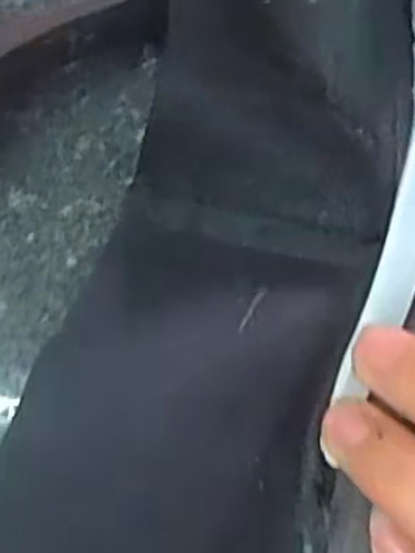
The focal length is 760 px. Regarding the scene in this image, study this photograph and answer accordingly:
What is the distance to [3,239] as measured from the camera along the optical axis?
180 mm

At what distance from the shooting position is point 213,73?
0.166 meters

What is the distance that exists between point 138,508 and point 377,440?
0.047 m

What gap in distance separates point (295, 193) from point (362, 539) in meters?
0.072

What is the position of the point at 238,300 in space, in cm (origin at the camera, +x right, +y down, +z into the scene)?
(0.6, 0.5, 17.1)

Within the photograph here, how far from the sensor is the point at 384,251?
0.594ft

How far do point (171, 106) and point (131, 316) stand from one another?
1.84 inches

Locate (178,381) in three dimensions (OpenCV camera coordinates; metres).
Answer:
(-0.006, 0.021, 0.161)

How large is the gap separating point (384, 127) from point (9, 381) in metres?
0.107

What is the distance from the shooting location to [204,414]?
161 mm

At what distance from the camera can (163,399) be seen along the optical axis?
0.159 m

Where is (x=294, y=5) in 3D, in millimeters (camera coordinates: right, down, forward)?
(24, -72, 197)

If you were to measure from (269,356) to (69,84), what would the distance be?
0.280 ft

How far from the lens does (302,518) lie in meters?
0.165

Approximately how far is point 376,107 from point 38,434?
111 millimetres

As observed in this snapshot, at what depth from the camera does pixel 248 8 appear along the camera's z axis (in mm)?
193

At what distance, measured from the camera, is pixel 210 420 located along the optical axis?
161 mm

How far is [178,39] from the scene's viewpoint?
165 millimetres
